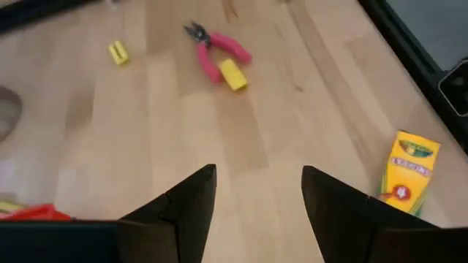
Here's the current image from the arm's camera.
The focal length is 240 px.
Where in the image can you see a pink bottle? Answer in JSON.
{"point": null}

